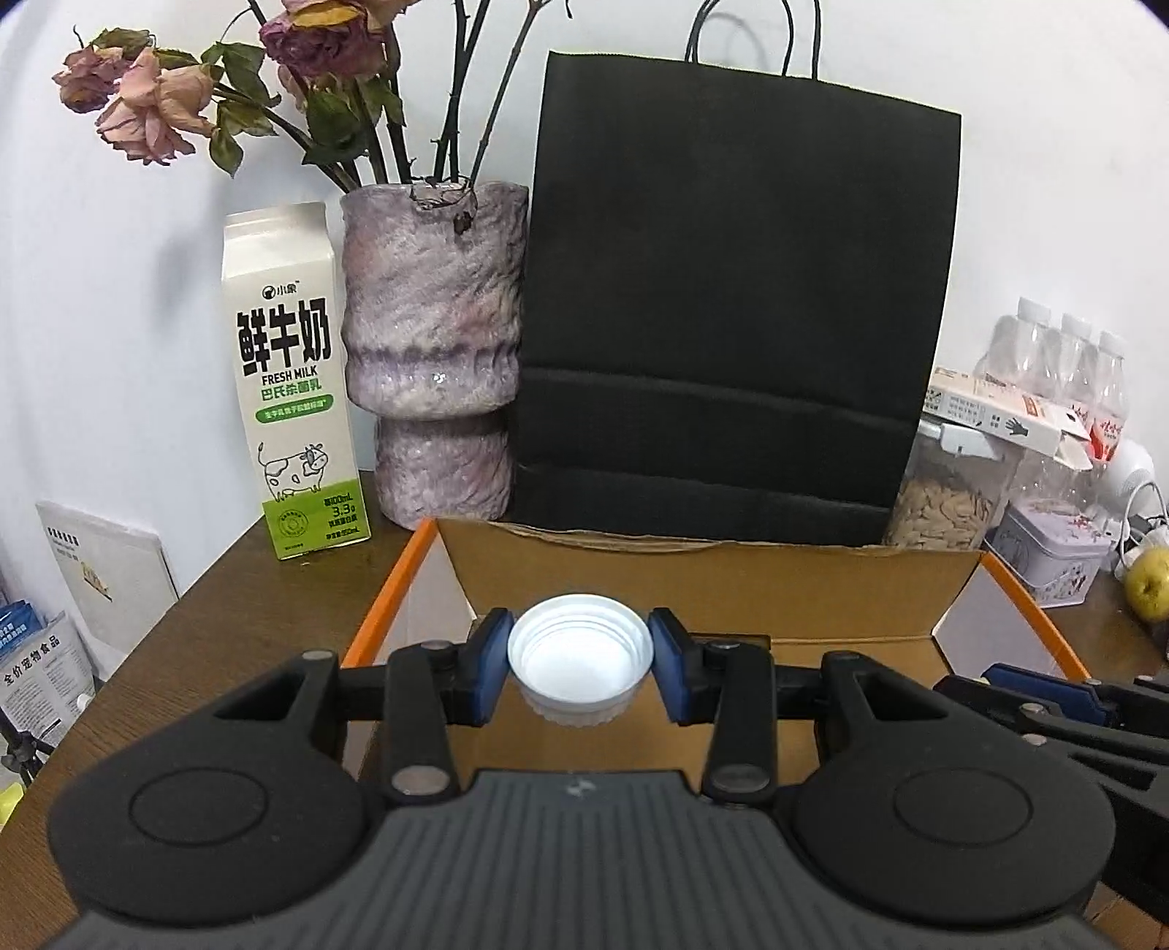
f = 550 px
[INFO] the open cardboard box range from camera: 28.0 cm.
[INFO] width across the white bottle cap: 3.5 cm.
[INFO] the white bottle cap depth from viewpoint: 12.7 cm.
